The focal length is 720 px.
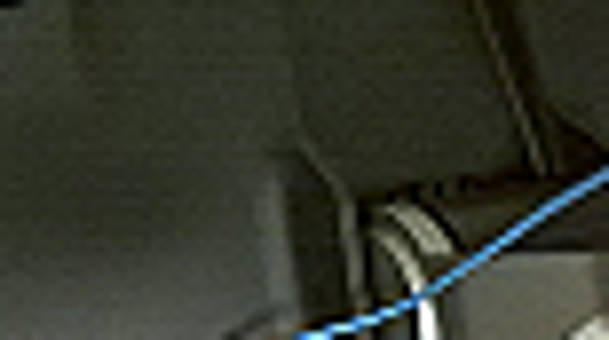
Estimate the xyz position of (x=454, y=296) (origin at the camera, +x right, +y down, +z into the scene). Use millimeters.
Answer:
(71, 60, 356)

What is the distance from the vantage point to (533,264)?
320 mm

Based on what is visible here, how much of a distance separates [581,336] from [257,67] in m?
0.245

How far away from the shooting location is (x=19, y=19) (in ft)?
1.363

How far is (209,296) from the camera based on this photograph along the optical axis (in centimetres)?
41.7

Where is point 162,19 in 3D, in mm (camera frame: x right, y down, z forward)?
(-90, -95, 443)

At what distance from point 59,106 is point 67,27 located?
5.0 cm

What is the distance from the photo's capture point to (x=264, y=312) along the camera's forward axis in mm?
422

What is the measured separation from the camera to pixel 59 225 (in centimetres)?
40.5

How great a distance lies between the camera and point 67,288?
0.399 metres

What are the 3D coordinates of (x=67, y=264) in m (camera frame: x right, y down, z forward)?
(-0.134, 0.053, 0.402)

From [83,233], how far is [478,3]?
352mm

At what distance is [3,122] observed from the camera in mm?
405

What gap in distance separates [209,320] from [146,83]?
14.6cm

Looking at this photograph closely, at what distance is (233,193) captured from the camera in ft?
1.420

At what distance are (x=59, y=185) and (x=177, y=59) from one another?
10.5 centimetres

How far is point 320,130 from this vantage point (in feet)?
1.617

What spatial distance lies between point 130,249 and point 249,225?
71 mm
